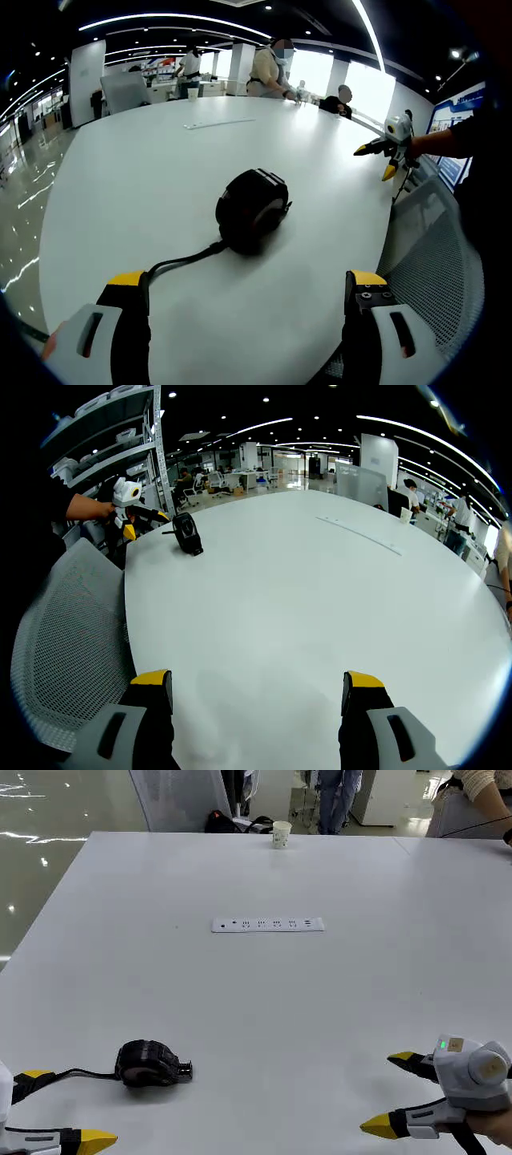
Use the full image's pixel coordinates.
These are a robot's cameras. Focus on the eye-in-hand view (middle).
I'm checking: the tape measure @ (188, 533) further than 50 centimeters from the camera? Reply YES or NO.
NO
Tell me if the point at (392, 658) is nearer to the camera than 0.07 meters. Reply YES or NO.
NO
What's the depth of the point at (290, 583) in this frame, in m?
roughly 0.255 meters
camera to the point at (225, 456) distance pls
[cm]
roughly 448.1 centimeters
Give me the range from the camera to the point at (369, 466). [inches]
roughly 86.5 inches
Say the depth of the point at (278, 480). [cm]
roughly 404.1 centimeters
